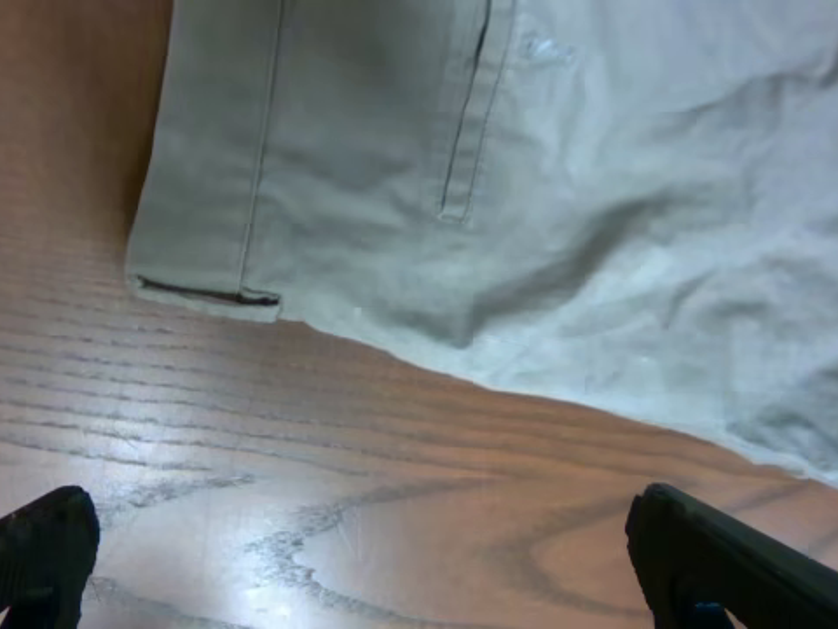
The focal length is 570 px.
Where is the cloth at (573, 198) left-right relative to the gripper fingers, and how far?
9.1 cm to the right.
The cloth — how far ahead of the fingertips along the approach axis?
About 17.2 cm.
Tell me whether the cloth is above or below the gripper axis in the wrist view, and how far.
1.0 cm up.
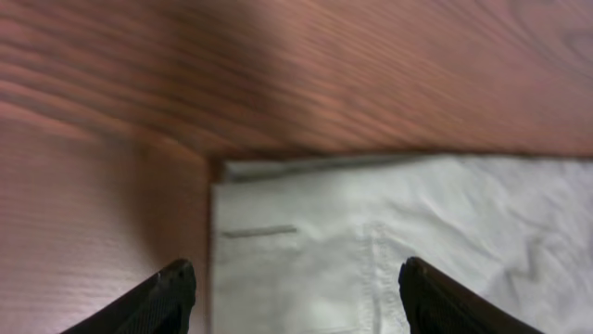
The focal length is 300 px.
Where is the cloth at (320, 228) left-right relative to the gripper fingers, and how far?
1.6 cm to the right.
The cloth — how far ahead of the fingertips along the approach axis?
About 10.5 cm.
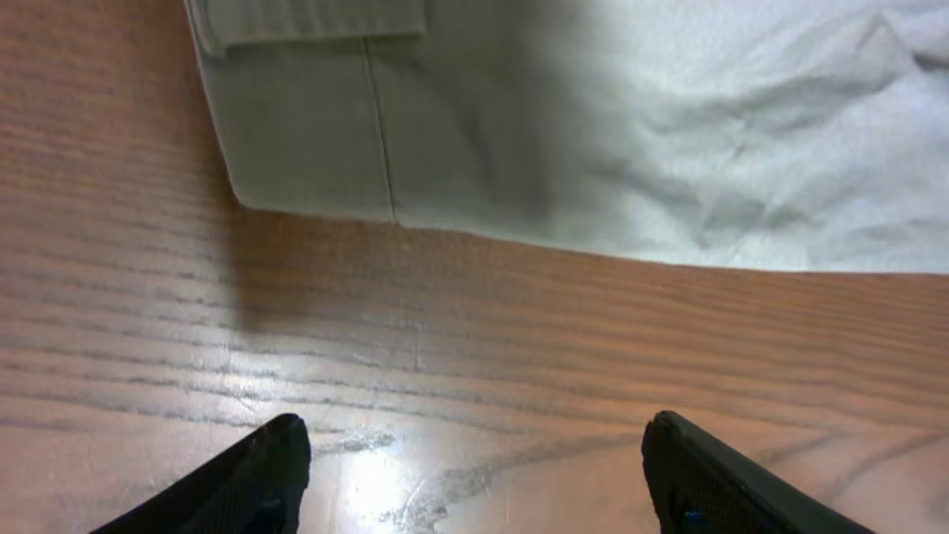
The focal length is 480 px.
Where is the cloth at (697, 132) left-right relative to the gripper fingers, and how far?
8.1 cm to the right.
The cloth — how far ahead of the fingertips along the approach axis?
About 10.8 cm.
